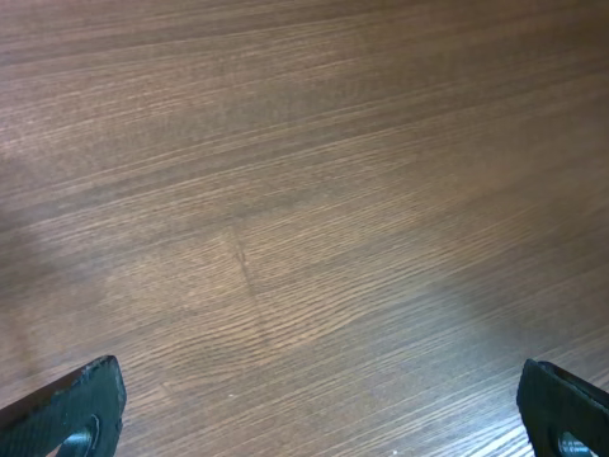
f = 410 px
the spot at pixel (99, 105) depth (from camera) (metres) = 0.330
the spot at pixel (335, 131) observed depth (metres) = 0.348
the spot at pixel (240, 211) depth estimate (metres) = 0.320
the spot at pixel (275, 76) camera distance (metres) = 0.356
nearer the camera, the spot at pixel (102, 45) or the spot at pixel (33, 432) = spot at pixel (33, 432)
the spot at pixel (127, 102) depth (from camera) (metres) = 0.333
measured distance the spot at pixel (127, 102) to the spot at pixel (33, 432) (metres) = 0.312
